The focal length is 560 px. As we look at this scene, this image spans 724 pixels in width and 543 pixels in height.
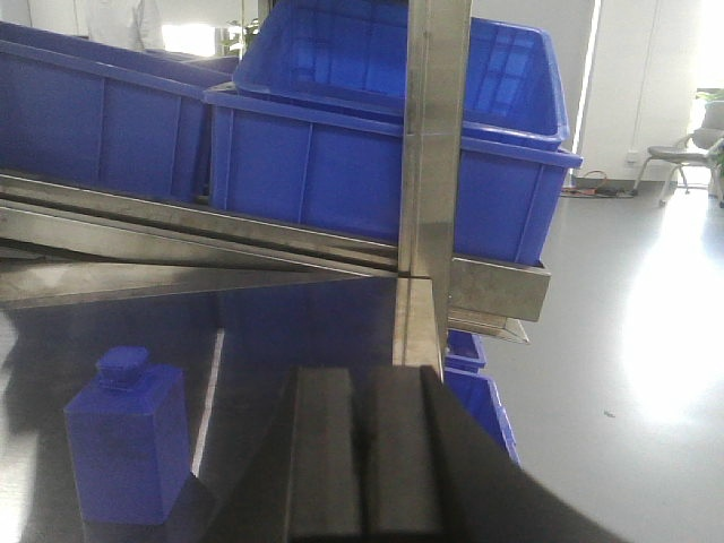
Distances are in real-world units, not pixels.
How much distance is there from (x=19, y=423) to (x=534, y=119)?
76.5 centimetres

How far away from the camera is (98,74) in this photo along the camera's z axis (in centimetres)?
74.7

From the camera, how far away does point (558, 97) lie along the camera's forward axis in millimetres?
784

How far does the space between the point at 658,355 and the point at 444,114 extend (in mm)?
2025

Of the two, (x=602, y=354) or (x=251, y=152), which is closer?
(x=251, y=152)

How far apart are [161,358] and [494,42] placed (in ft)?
2.48

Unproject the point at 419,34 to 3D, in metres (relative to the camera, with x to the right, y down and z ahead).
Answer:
(0.062, -0.234, 0.603)

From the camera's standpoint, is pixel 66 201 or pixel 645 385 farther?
pixel 645 385

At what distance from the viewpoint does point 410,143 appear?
65.2 centimetres

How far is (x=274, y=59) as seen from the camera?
0.85 metres

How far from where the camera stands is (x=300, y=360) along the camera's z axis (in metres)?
0.48

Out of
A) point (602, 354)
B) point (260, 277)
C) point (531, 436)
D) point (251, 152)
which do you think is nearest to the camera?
point (260, 277)

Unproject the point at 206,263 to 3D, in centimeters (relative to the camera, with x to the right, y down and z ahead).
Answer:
(-19.4, 1.2, 70.4)

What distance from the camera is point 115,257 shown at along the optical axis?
705 millimetres

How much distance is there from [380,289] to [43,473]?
389 mm

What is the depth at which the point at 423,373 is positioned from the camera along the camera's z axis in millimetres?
112

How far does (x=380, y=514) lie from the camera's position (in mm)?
80

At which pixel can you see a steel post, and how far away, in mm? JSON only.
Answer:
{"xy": [436, 136], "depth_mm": 642}
